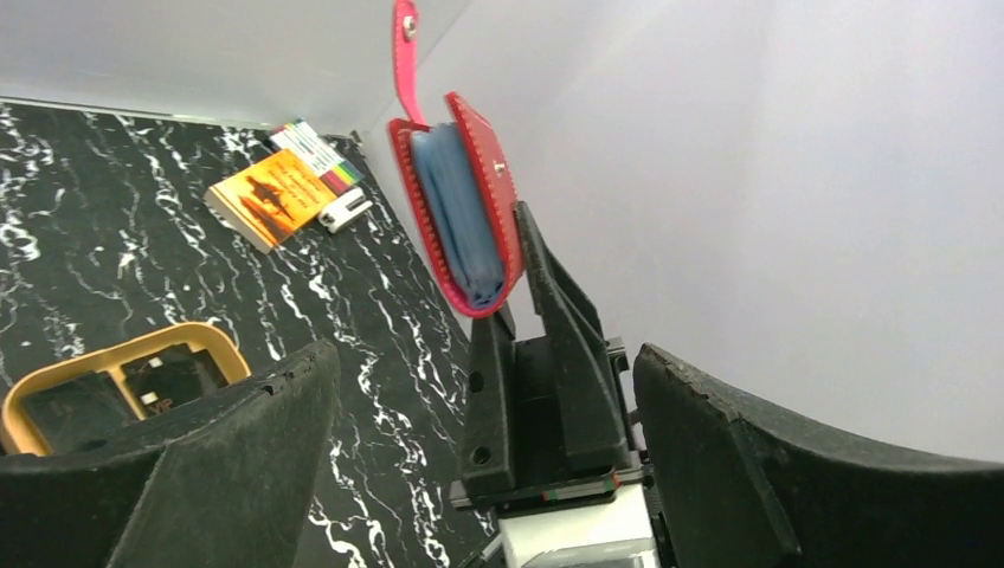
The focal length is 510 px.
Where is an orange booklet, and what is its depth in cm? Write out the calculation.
Position in the image: (270, 198)
Edge pixels: (245, 170), (297, 229)
Span in pixels = sqrt((297 - 245)^2 + (229 - 170)^2) = 79 px
True span ≈ 10.7 cm
Distance = focal length * true span / span in pixels = 510 * 10.7 / 79 = 69.1 cm
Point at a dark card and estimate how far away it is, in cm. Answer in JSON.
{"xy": [78, 411], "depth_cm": 43.6}
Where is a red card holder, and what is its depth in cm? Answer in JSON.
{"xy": [489, 166], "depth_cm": 18.6}
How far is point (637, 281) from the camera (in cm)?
76.1
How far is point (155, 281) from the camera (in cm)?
56.1
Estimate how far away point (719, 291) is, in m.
0.703
